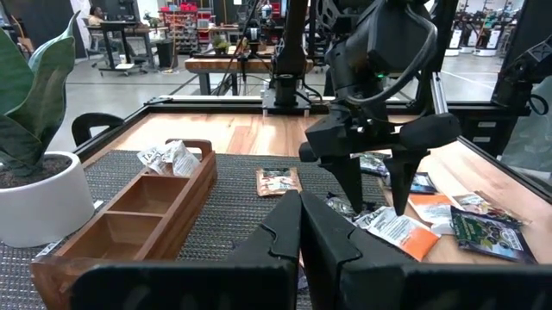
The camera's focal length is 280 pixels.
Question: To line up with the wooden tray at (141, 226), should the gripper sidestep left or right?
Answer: left

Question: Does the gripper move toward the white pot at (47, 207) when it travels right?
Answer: no

